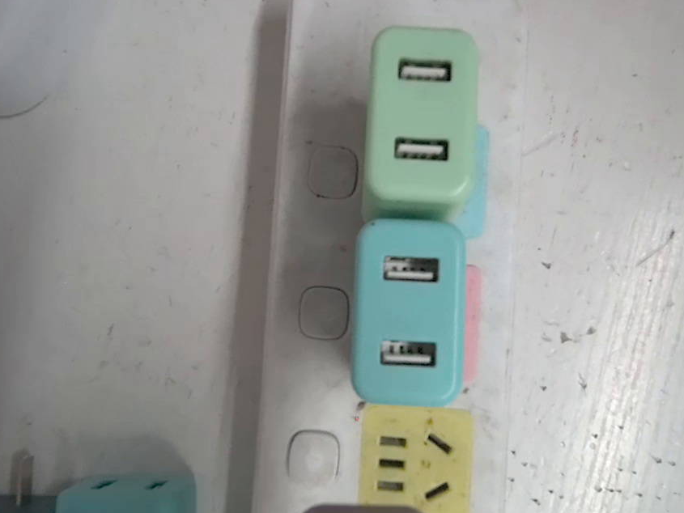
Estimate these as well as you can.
Input: In image pixels, stepping by dx = x of the teal charger at column 409, row 313 minus x of the power strip moves you which way, right or left?
Output: Right
Input: Looking from the camera, where would a wedge on the power strip stop it from drifting sideways into the green charger at column 422, row 123, left or right?
Output: Right
